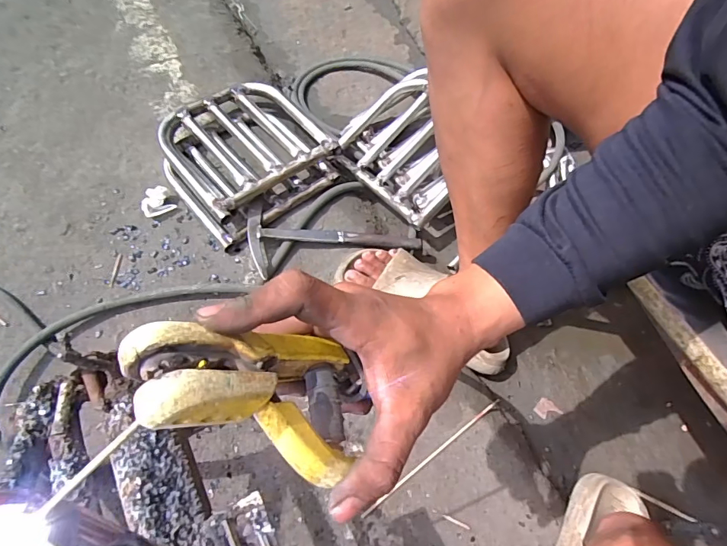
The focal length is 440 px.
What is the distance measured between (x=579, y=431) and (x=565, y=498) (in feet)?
0.373

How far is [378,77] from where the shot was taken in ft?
3.305

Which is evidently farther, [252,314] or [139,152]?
[139,152]

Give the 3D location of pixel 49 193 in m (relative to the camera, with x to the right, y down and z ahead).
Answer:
(-0.537, -0.136, 0.744)

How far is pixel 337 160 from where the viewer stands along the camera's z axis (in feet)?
2.725

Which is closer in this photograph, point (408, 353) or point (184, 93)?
point (408, 353)

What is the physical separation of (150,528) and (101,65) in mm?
938

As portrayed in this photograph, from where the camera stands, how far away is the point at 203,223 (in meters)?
0.713

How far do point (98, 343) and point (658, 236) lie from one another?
2.240 ft

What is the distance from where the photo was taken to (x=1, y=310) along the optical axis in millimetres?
641

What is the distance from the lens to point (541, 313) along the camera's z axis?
0.928 feet

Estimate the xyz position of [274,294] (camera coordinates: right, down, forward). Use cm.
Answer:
(-4.1, 1.0, 20.2)

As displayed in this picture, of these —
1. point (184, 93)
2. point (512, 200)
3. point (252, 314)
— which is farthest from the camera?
point (184, 93)

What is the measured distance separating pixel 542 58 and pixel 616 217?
0.150 m

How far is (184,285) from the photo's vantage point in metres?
0.660

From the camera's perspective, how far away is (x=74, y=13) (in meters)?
0.976

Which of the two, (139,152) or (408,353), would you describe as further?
(139,152)

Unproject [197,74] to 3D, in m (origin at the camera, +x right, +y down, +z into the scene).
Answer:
(-0.345, -0.414, 0.906)

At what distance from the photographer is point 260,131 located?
2.768 feet

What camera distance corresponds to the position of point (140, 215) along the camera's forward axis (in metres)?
0.729

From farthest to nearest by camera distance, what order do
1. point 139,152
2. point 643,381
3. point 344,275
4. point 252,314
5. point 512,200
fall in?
point 139,152
point 643,381
point 344,275
point 512,200
point 252,314

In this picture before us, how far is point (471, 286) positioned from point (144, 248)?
0.595m

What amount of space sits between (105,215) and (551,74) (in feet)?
2.295
